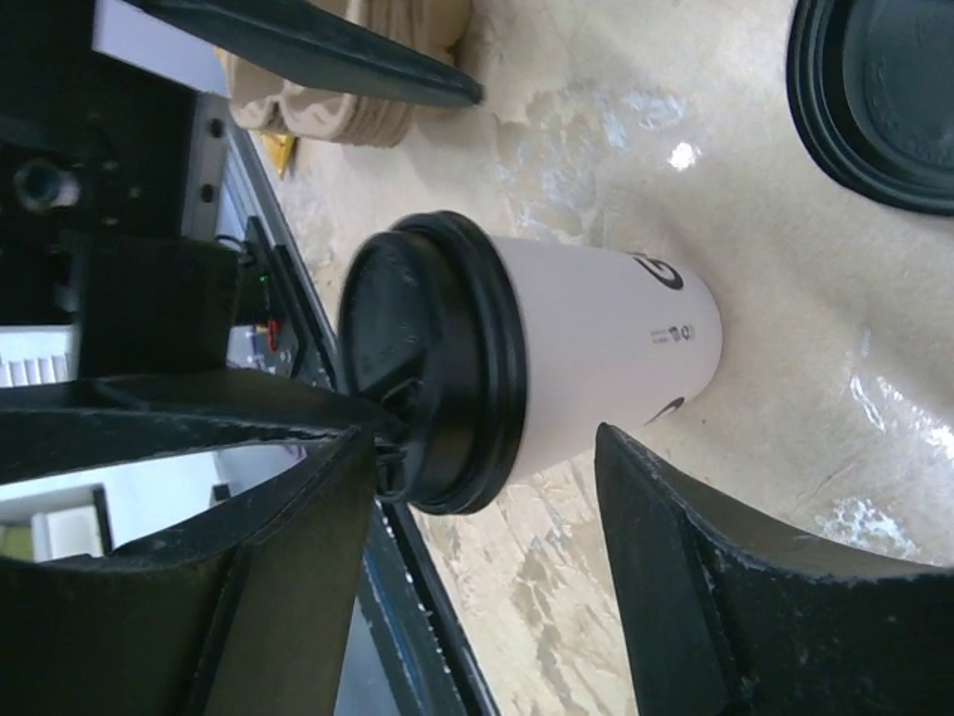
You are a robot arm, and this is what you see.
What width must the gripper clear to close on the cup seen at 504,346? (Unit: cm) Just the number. 7.5
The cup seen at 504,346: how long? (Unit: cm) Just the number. 10.9
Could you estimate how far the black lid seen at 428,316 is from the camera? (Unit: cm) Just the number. 14.8
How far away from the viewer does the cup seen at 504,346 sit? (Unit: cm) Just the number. 14.2
